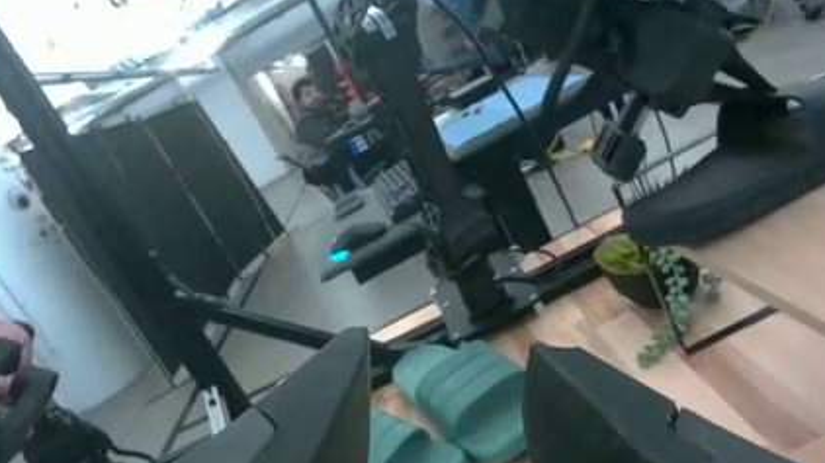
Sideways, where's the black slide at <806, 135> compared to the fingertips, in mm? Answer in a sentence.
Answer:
The lateral offset of the black slide at <806, 135> from the gripper fingertips is 280 mm to the right.
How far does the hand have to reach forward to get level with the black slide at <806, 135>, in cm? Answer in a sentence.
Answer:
Depth-wise, along the approach, the black slide at <806, 135> lies in front of the fingers by 34.0 cm.
